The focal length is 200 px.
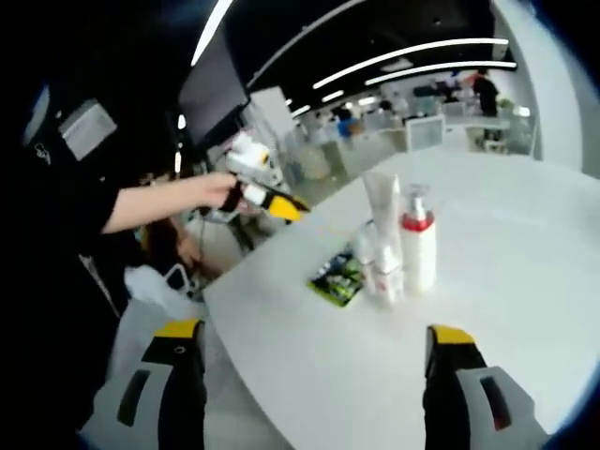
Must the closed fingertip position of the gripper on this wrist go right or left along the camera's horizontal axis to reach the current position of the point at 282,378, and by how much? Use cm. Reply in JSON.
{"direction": "left", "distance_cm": 5.4}

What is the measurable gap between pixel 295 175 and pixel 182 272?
3.23 meters

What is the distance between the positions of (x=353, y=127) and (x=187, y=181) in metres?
2.98

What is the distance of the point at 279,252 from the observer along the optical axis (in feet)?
1.79

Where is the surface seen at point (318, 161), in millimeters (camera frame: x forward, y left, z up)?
(3667, -111, 1412)

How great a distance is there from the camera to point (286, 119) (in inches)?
158.74

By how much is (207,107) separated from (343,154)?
2.56 meters

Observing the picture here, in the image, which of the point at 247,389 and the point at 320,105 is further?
the point at 320,105

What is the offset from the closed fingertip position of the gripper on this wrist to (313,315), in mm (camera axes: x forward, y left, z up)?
(193, 9, -83)

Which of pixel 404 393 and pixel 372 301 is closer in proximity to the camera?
pixel 404 393

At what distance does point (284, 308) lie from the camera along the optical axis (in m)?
0.36

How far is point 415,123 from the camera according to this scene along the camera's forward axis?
1307 millimetres

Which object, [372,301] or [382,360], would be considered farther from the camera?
[372,301]

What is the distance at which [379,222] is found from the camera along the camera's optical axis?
27.6 centimetres

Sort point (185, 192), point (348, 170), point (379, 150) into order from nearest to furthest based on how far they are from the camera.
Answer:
point (185, 192) < point (379, 150) < point (348, 170)

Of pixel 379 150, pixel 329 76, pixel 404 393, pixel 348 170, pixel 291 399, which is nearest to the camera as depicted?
pixel 404 393

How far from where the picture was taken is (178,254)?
1.41 metres

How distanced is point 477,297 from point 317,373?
26.0cm

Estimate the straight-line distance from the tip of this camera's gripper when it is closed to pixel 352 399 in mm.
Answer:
157

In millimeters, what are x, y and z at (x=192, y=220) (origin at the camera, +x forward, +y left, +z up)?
(1578, 1093, 128)

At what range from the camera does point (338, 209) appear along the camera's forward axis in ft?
2.12

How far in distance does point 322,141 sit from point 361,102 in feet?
6.86

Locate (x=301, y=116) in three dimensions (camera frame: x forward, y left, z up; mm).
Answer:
(4537, 290, 3084)

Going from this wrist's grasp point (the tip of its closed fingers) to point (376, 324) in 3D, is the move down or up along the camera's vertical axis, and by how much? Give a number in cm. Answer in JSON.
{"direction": "down", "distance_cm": 7.7}

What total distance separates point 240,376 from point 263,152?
15.38 inches

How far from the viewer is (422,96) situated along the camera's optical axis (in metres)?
3.31

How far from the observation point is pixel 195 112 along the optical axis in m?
0.67
